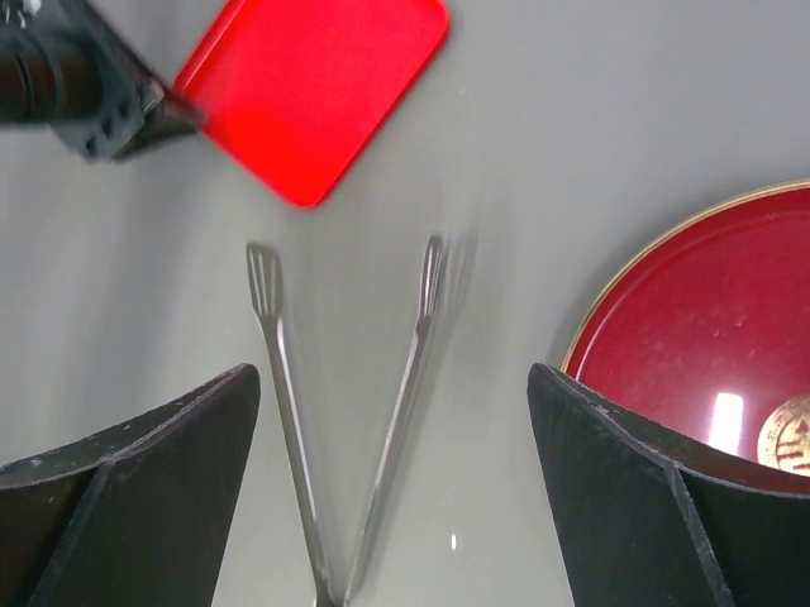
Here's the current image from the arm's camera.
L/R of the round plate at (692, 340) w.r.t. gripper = right
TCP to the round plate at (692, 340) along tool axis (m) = 0.095
